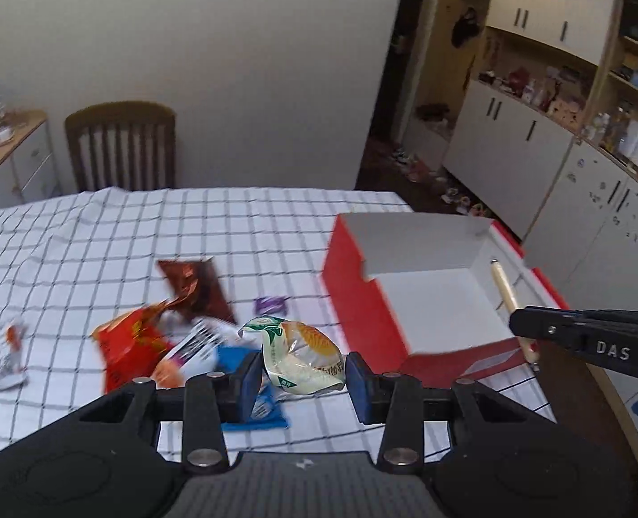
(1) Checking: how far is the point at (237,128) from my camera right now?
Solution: 1.117 m
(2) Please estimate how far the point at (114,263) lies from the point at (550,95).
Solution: 2.491 m
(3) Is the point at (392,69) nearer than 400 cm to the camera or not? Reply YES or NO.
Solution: YES
